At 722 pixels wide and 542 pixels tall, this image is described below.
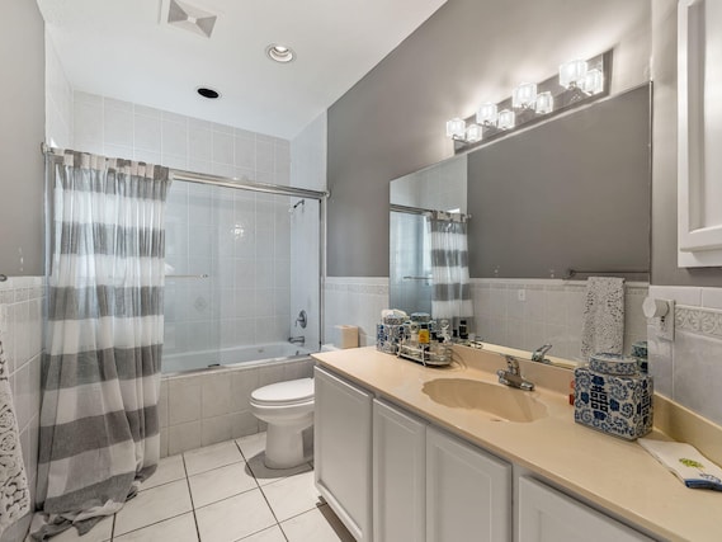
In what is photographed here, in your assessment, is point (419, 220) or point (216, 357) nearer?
point (419, 220)

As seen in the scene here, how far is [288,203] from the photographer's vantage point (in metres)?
3.53

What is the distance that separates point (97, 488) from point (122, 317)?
929 millimetres

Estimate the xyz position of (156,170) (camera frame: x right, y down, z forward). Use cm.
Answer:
(-136, -67, 227)

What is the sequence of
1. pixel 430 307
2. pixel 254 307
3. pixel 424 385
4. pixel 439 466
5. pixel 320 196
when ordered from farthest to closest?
pixel 254 307
pixel 320 196
pixel 430 307
pixel 424 385
pixel 439 466

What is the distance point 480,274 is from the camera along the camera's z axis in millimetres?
1523

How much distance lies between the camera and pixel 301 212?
3.36 m

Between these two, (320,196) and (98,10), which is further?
(320,196)

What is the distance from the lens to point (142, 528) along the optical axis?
5.33ft

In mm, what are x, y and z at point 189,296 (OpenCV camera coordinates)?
(-1491, 223, 2952)

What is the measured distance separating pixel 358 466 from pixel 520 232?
3.95ft

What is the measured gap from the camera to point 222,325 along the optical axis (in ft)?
10.5

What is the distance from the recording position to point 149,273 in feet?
7.19

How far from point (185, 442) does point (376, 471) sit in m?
1.69

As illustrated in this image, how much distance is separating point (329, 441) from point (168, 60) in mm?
2614

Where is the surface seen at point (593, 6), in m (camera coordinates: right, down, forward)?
(0.84, -0.96, 1.14)

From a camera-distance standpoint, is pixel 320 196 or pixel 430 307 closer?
pixel 430 307

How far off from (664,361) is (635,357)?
0.11m

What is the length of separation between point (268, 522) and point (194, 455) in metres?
0.92

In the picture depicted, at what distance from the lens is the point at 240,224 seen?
11.0ft

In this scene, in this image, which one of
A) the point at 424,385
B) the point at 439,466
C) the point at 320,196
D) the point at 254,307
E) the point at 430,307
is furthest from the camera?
the point at 254,307

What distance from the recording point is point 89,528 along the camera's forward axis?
164 centimetres

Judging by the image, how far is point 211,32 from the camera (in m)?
2.00
